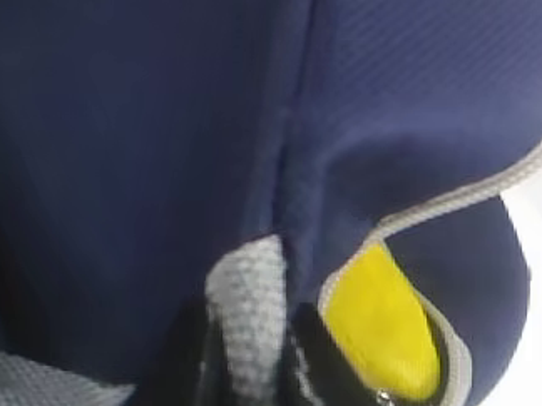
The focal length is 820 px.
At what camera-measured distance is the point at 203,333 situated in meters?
0.106

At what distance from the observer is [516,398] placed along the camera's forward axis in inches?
20.08

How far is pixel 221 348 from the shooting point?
0.331ft

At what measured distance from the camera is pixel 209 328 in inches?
4.13
